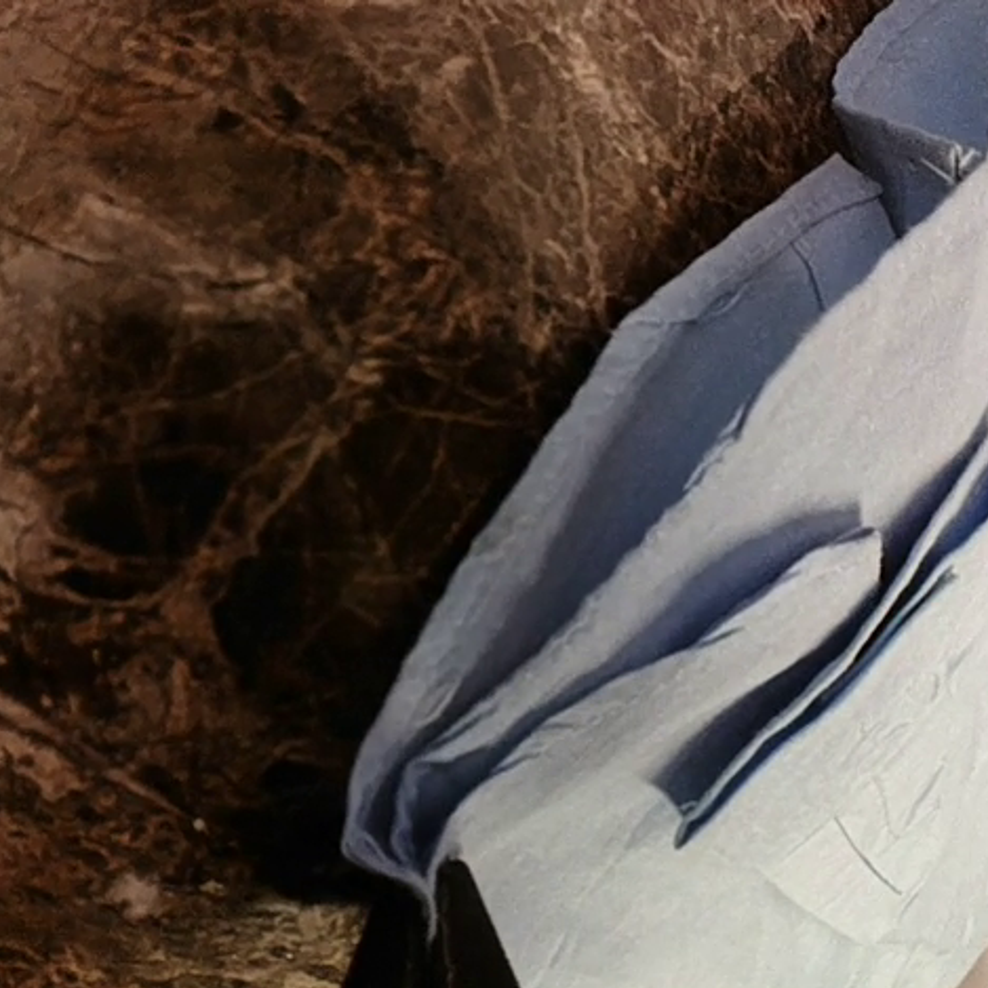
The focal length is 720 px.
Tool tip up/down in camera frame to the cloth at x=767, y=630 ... up
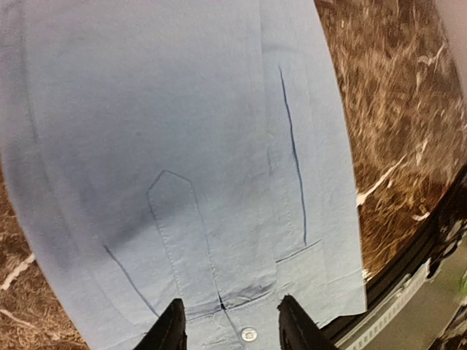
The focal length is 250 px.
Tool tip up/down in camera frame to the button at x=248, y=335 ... down
